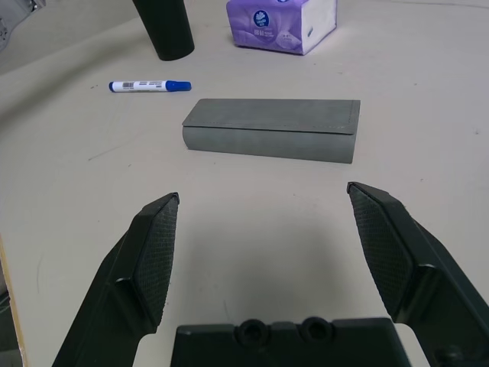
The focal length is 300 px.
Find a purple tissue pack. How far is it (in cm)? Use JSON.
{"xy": [286, 26], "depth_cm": 37.1}
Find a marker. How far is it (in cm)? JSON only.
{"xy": [162, 86], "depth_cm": 38.9}
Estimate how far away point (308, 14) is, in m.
0.360
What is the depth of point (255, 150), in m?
0.268
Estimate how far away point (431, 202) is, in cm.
20.1
